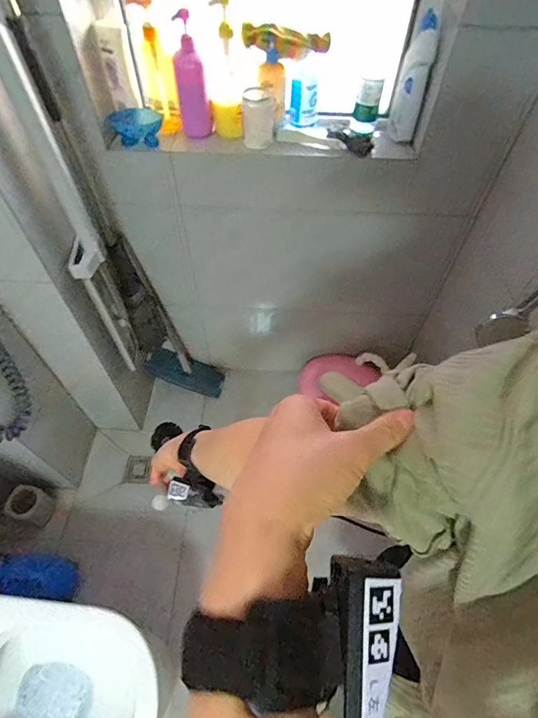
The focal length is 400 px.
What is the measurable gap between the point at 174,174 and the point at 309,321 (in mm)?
709

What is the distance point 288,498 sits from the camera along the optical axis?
7.08 inches

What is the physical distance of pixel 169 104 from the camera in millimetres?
997

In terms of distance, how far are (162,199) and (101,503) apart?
1068 millimetres

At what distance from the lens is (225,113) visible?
955 mm

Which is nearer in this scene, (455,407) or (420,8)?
(455,407)

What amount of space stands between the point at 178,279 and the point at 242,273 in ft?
0.702

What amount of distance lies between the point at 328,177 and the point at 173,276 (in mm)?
587

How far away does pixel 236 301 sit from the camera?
1440mm

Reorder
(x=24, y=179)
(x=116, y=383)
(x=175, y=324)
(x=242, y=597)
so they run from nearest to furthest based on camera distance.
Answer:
(x=242, y=597) < (x=24, y=179) < (x=116, y=383) < (x=175, y=324)

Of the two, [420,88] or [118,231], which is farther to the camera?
[118,231]

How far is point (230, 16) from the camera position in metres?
0.844

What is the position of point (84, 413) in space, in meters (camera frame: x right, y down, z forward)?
(-0.641, 0.189, 1.401)

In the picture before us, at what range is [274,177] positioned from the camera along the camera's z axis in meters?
1.026

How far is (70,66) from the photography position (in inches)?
32.51

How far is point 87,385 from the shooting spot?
4.229ft

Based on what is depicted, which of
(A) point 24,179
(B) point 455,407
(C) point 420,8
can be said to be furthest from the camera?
(C) point 420,8

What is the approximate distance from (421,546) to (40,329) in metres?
1.078

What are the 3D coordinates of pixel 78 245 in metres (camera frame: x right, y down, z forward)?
(-0.437, -0.260, 0.926)

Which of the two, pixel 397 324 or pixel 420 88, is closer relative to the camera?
pixel 420 88

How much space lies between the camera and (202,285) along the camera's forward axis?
1.371 metres

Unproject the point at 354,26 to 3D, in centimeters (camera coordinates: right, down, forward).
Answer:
(22.4, -87.4, 106.0)

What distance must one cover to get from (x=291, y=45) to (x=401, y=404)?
948mm
